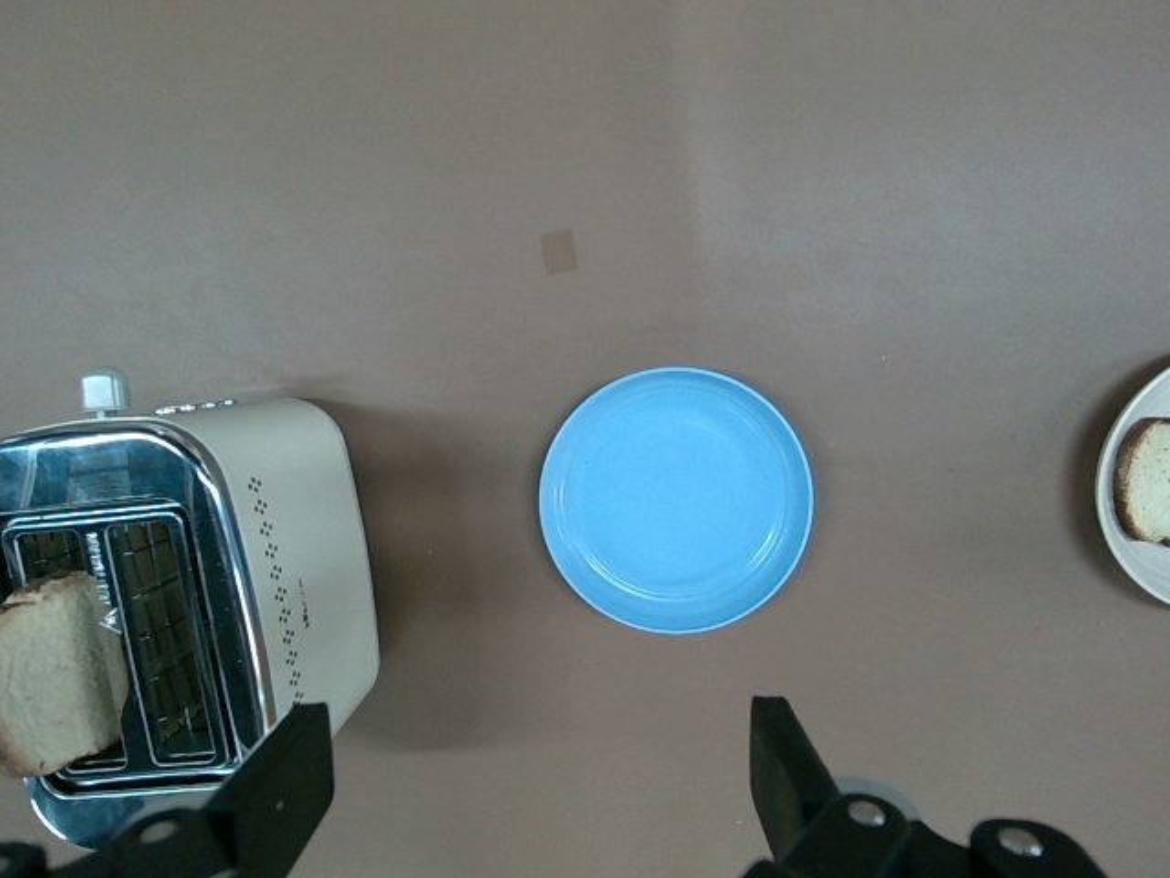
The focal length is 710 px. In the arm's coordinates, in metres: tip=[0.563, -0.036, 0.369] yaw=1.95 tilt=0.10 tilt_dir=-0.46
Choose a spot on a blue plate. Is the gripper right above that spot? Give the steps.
Blue plate: pixel (677, 480)
Where the gripper would land: (614, 453)
Offset right in the image ≈ 0.046 m
Offset up in the image ≈ -0.022 m
Image right, in the arm's axes = (cos(yaw), sin(yaw)) = (cos(1.95), sin(1.95)) = (-0.370, 0.929)
Image up, in the arm's axes = (-sin(yaw), cos(yaw)) = (-0.929, -0.370)
Move = offset right × image right + offset up × image up = 0.046 × (-0.370, 0.929) + (-0.022) × (-0.929, -0.370) = (0.003, 0.051) m
Goal = tip + move = (0.563, -0.036) + (0.003, 0.051) = (0.566, 0.015) m
Length of the move = √(0.003² + 0.051²) = 0.051 m
Lined up (within 0.02 m)? 0.051 ≥ 0.02, so no
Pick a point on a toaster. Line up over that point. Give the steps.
Toaster: pixel (209, 516)
Where the gripper would land: (614, 453)
Offset right in the image ≈ -0.207 m
Offset up in the image ≈ -0.005 m
Image right, in the arm's axes = (cos(yaw), sin(yaw)) = (cos(1.95), sin(1.95)) = (-0.370, 0.929)
Image up, in the arm's axes = (-sin(yaw), cos(yaw)) = (-0.929, -0.370)
Move = offset right × image right + offset up × image up = -0.207 × (-0.370, 0.929) + (-0.005) × (-0.929, -0.370) = (0.081, -0.190) m
Goal = tip + move = (0.563, -0.036) + (0.081, -0.190) = (0.644, -0.226) m
Length of the move = √(0.081² + (-0.190)²) = 0.207 m
Already lined up (within 0.02 m)? 0.207 ≥ 0.02, so no
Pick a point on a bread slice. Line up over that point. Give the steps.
Bread slice: pixel (63, 666)
Where the gripper would land: (614, 453)
Offset right in the image ≈ -0.292 m
Offset up in the image ≈ -0.085 m
Image right, in the arm's axes = (cos(yaw), sin(yaw)) = (cos(1.95), sin(1.95)) = (-0.370, 0.929)
Image up, in the arm's axes = (-sin(yaw), cos(yaw)) = (-0.929, -0.370)
Move = offset right × image right + offset up × image up = -0.292 × (-0.370, 0.929) + (-0.085) × (-0.929, -0.370) = (0.187, -0.240) m
Goal = tip + move = (0.563, -0.036) + (0.187, -0.240) = (0.750, -0.276) m
Length of the move = √(0.187² + (-0.240)²) = 0.304 m
Already lined up (within 0.02 m)? 0.304 ≥ 0.02, so no
